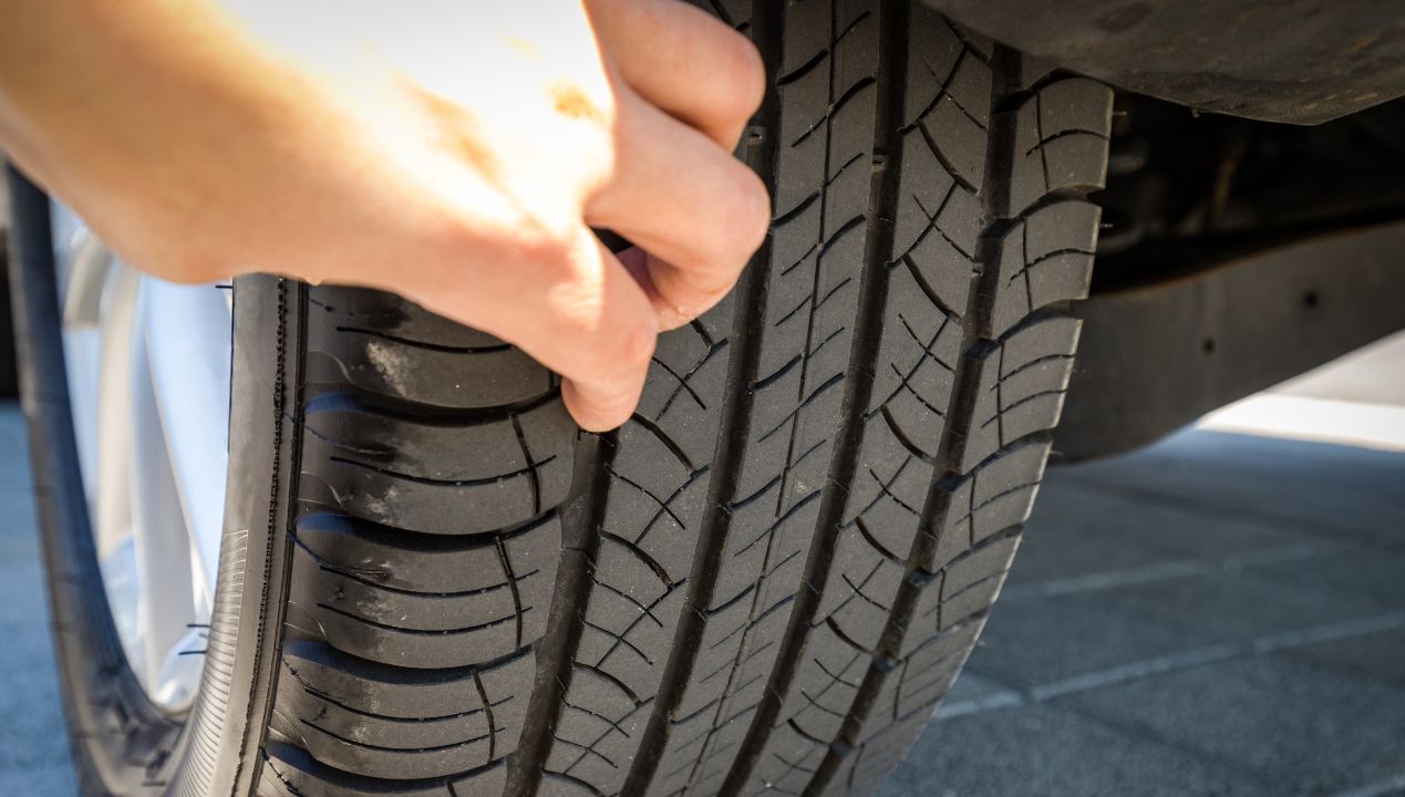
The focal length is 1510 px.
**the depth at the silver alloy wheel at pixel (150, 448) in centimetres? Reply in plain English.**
51.1 cm.

